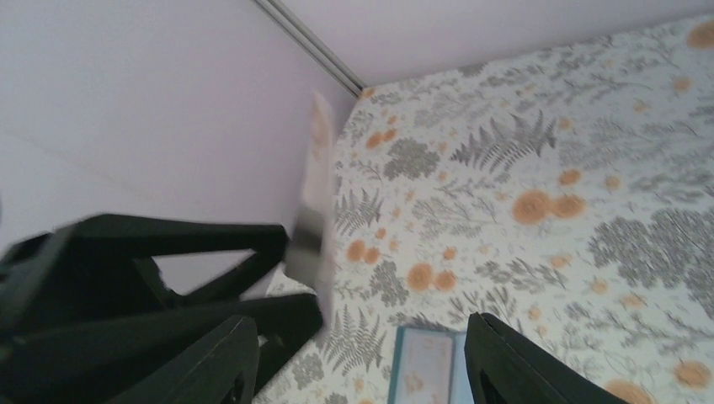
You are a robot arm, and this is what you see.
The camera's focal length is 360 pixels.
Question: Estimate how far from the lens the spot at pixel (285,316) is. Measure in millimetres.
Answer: 115

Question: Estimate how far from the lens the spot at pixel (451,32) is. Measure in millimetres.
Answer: 601

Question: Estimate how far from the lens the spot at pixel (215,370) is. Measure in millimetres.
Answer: 70

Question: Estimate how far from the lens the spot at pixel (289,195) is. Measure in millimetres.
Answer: 815

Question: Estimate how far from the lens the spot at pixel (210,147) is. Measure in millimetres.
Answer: 694

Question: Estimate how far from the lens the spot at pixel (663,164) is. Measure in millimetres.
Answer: 370

